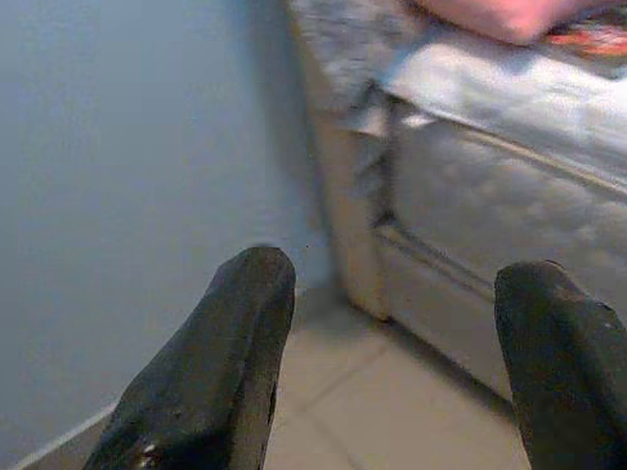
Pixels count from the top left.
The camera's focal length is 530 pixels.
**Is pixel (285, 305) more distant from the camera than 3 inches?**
Yes.

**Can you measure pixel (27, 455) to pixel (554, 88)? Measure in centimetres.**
~97.5 centimetres.

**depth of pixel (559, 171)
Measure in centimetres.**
~56.3 centimetres.

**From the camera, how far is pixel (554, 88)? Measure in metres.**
~0.555 metres.

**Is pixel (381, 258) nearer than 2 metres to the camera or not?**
Yes.

